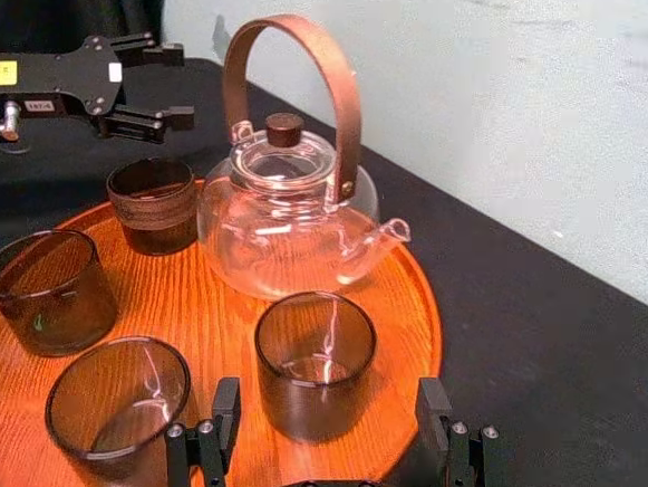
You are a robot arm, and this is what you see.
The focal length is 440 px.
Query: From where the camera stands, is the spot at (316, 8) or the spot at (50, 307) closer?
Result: the spot at (50, 307)
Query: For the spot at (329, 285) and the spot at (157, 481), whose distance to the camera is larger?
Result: the spot at (329, 285)
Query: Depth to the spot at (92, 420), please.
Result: 0.234 m
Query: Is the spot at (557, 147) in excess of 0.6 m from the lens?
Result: no
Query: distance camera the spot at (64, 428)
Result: 0.205 m
